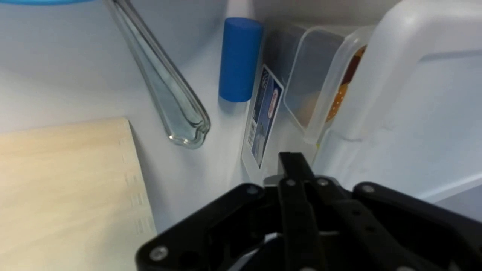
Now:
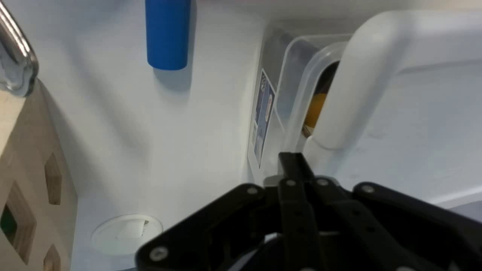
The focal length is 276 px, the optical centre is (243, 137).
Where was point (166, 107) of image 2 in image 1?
[223, 132]
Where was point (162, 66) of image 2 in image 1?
[232, 99]
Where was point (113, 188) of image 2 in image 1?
[173, 207]
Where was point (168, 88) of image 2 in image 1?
[226, 115]
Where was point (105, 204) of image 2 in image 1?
[164, 223]
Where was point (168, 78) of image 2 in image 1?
[228, 107]
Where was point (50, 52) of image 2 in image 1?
[137, 97]
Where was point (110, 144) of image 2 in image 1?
[175, 169]
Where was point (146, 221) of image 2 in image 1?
hidden
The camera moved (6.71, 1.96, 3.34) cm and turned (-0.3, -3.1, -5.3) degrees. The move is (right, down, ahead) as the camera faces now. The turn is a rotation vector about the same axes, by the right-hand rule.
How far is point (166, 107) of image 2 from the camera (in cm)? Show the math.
Match in image 1: (223, 132)
Lens distortion: small
Without the rotation = (223, 132) rotated by (0.3, 3.1, 5.3) degrees = (239, 129)
Parallax in x = 239 - 166 = 73 px
Pixels from centre = 239 - 243 = -4 px
Depth = (focal length * move right - pixels from centre * move ahead) / parallax = (276 * 6.71 - (-4) * 3.34) / 73 = (1851.96 - (-13.36)) / 73 = 1865.32 / 73 = 25.6 cm
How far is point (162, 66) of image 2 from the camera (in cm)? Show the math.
Match in image 1: (232, 99)
Lens distortion: small
Without the rotation = (232, 99) rotated by (0.3, 3.1, 5.3) degrees = (251, 97)
Parallax in x = 251 - 162 = 89 px
Pixels from centre = 251 - 243 = 8 px
Depth = (focal length * move right - pixels from centre * move ahead) / parallax = (276 * 6.71 - 8 * 3.34) / 89 = (1851.96 - 26.72) / 89 = 1825.24 / 89 = 20.5 cm
